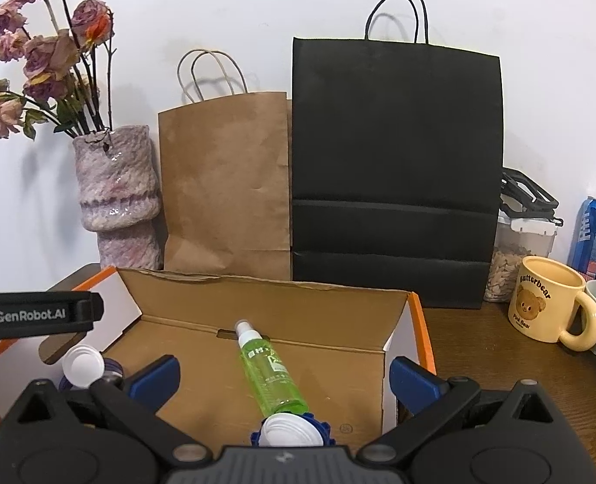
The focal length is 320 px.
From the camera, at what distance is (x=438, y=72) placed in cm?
30.8

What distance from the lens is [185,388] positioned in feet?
0.817

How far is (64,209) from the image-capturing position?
1.827ft

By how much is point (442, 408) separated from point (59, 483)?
0.087 metres

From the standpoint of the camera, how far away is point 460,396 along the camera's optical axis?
0.073 metres

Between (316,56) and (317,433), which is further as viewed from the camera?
(316,56)

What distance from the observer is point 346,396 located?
24.3 centimetres

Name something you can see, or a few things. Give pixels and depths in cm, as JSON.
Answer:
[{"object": "white-capped bottle", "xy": [289, 431], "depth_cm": 17.4}, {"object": "seed jar", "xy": [510, 260], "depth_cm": 36.2}, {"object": "green spray bottle", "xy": [272, 375], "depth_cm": 22.7}, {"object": "yellow bear mug", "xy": [549, 303], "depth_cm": 27.9}]

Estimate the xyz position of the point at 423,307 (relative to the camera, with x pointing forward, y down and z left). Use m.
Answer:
(0.383, 0.080, -0.161)

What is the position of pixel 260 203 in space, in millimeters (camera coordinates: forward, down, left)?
(422, -51, 49)

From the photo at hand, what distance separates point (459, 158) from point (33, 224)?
0.857 metres

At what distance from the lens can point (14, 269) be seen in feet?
2.106

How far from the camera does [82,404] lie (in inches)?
2.61

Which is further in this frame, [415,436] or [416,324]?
[416,324]

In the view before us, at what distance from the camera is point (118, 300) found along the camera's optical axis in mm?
323

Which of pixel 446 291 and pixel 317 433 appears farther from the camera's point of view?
pixel 446 291

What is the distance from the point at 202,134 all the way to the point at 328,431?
0.396 metres

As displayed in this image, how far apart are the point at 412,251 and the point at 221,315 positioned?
23.2cm
